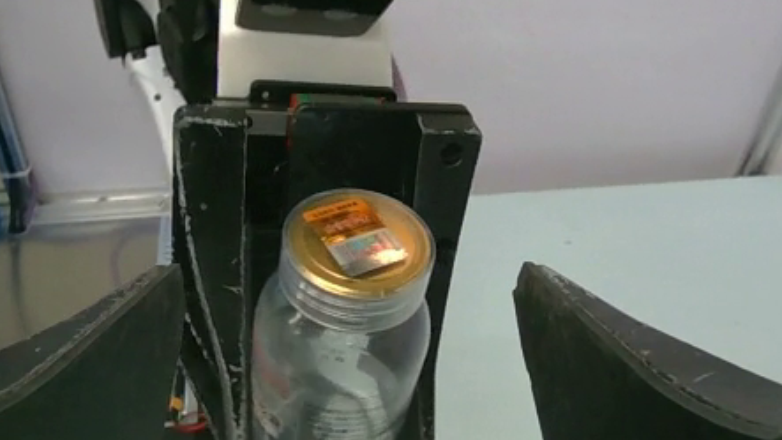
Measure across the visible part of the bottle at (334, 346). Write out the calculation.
Actual span ≈ 4.9 cm
Endpoints: (252, 341), (426, 352)
Span in the image = √((426 − 252)² + (352 − 341)²) = 174 px
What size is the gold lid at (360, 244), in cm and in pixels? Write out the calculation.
Actual span ≈ 3.9 cm
Endpoints: (287, 234), (434, 255)
Span in the image = √((434 − 287)² + (255 − 234)²) = 148 px
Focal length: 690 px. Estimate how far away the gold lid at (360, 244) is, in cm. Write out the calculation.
Distance = focal length × actual span ÷ span in the image = 690 × 3.9 ÷ 148 = 18.2 cm
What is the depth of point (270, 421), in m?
0.198
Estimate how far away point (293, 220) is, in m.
0.185
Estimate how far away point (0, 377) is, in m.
0.085
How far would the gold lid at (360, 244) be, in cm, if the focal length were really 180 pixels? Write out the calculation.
Distance = focal length × actual span ÷ span in the image = 180 × 3.9 ÷ 148 = 4.7 cm
